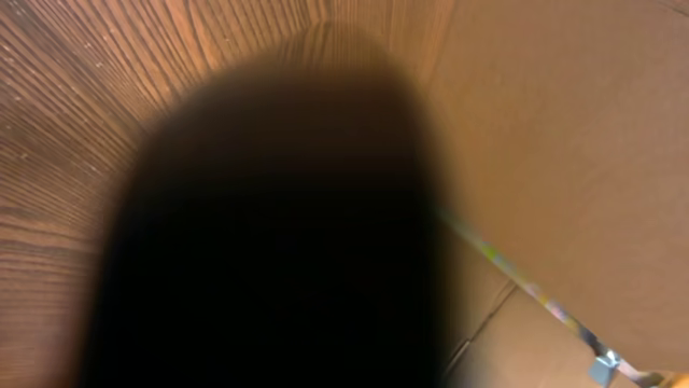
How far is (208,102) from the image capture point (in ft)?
0.93

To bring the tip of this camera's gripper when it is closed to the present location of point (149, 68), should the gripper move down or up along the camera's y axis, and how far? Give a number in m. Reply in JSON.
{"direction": "up", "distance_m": 0.116}

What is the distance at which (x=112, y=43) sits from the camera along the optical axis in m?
0.20

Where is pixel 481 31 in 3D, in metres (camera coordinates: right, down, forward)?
(0.207, -0.249, 0.529)

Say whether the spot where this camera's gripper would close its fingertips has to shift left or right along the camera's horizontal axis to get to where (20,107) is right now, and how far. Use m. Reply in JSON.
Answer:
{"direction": "left", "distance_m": 0.174}

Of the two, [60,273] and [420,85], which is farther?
[420,85]

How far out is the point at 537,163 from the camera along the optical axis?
635mm

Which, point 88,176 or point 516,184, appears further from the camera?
point 516,184

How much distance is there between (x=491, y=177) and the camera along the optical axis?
2.481 ft

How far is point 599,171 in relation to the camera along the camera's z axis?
21.85 inches

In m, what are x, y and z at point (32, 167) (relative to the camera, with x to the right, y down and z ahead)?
(-0.192, -0.017, 0.212)

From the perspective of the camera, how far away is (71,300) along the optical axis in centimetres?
31.7

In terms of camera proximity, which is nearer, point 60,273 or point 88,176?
point 88,176

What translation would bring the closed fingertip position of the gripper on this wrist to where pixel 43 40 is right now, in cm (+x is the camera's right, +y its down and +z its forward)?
(-15.1, -11.1, 7.9)

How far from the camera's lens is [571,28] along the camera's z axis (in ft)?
1.43

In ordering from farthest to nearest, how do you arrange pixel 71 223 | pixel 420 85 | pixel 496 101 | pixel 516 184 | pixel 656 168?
pixel 516 184 > pixel 420 85 > pixel 496 101 > pixel 656 168 > pixel 71 223

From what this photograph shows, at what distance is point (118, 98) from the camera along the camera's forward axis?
8.81 inches

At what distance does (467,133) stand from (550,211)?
0.23 m

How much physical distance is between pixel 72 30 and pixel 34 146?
74 millimetres

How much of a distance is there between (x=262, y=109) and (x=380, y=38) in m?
0.18

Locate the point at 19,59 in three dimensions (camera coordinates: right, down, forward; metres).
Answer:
(-0.162, -0.067, 0.173)

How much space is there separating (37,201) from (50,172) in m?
0.02

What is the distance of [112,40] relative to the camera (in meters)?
0.20

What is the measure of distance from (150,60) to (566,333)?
3.674 feet

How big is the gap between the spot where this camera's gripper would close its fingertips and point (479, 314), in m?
0.98

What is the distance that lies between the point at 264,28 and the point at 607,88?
44.8 cm

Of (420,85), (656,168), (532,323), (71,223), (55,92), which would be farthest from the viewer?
(532,323)
